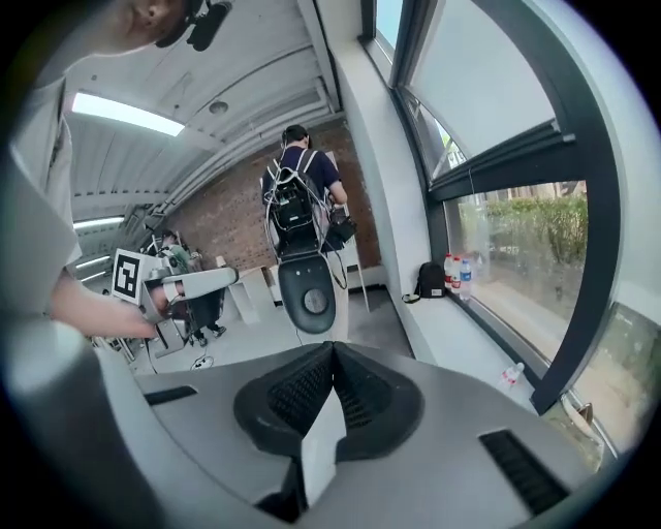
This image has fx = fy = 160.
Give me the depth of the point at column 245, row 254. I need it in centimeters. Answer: About 257 cm.
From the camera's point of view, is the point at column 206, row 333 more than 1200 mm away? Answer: Yes.
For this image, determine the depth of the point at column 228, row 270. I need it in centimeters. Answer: About 20 cm from the camera.
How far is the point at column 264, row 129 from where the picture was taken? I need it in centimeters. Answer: 159 cm, roughly.
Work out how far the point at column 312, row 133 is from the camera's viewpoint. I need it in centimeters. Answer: The depth is 188 cm.
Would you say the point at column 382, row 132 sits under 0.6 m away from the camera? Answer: No.
